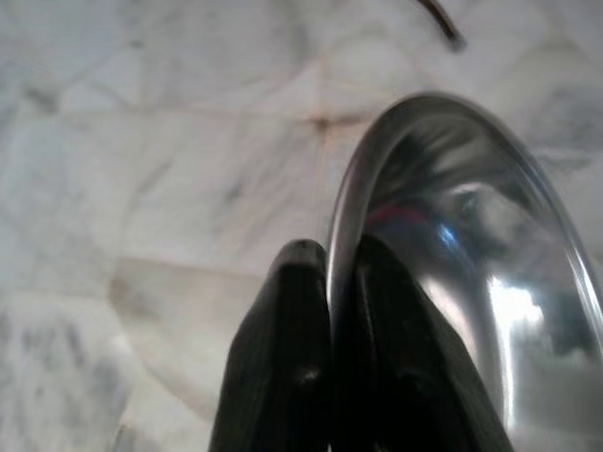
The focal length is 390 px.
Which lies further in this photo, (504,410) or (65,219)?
(65,219)

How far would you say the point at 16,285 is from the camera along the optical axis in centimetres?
81.9

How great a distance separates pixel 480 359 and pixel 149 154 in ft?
2.57

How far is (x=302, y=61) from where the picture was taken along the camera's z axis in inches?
32.19

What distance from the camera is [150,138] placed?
0.83m

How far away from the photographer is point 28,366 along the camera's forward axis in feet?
2.54

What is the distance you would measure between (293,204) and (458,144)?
597 mm

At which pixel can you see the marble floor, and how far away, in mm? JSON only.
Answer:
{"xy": [138, 139], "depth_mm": 831}

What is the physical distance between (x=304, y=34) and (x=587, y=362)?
812mm

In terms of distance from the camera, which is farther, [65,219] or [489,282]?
[65,219]

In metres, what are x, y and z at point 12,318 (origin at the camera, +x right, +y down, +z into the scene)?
(-0.598, 0.192, 0.805)

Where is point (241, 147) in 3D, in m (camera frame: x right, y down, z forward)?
(-0.121, -0.159, 0.796)

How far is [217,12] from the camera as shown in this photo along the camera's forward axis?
0.86 meters

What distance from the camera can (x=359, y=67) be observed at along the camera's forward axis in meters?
0.80

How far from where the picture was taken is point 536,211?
19.2 cm

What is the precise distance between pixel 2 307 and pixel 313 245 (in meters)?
0.97

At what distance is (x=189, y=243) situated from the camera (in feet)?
2.56
